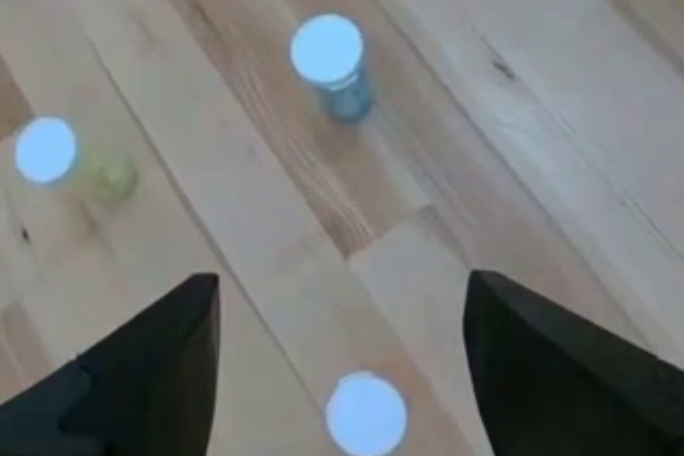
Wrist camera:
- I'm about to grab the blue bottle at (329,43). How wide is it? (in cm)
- About 2.4 centimetres.
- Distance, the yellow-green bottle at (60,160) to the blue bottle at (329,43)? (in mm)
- The distance is about 113 millimetres.
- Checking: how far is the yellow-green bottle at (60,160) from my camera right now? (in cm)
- Roughly 26.9 centimetres from the viewpoint.
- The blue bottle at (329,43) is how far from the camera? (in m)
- The depth is 0.253 metres.
